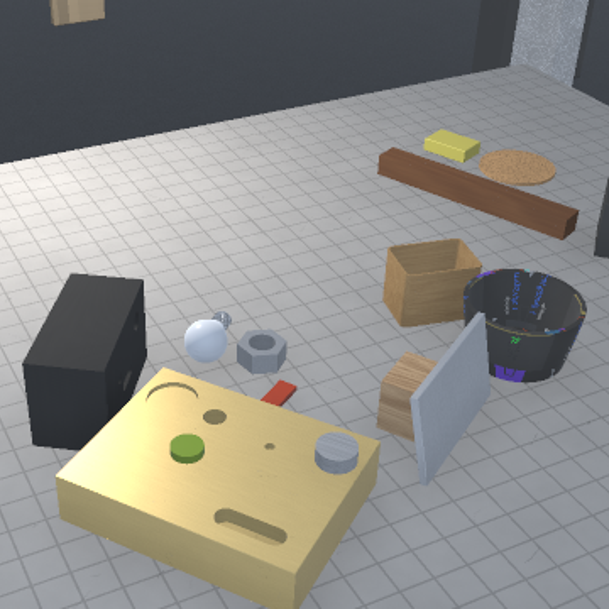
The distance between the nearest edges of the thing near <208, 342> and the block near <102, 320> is 0.034 m.
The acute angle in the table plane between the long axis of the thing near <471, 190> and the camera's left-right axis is 38 degrees.
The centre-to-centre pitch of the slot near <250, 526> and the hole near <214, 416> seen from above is 0.119 m.
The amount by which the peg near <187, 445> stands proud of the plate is 0.007 m.
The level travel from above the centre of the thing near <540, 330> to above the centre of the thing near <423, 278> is 0.100 m.
